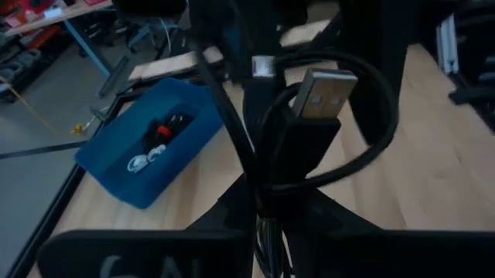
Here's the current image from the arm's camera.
- Tell me the distance from the camera to the silver plug. Answer in centimeters. No need to be exact.
- 7 centimetres.
- Before I pick it up, is the silver plug wider than 3 centimetres? Return a boolean.
- False
